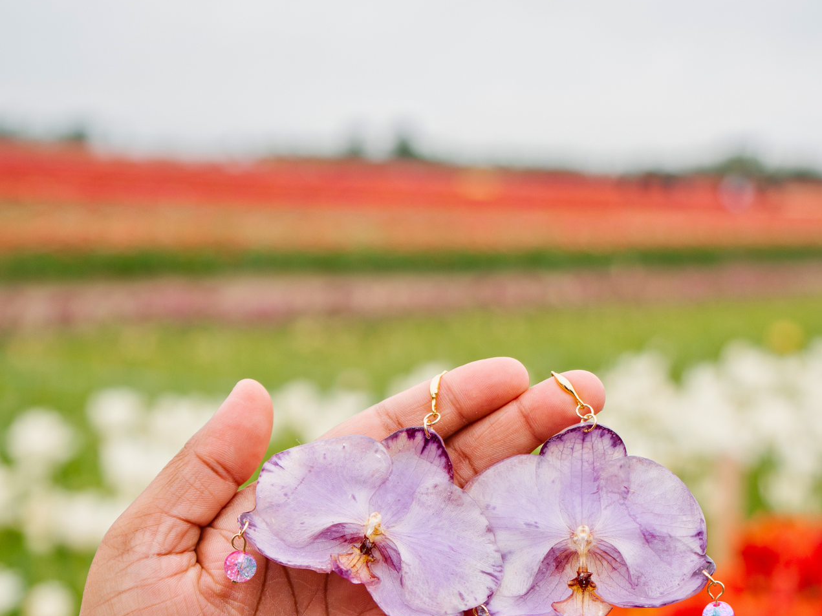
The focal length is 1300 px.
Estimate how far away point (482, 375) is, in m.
0.363
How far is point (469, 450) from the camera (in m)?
0.376
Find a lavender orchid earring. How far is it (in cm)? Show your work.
Position in the image: (380, 524)
Edges: (262, 468), (498, 577)
Span in pixels = √((498 - 262)² + (577 - 468)²) = 260 px
Actual span ≈ 6.7 cm
Depth = focal length × actual span / span in pixels = 1300 × 6.7 / 260 = 33.5 cm
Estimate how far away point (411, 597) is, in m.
0.337
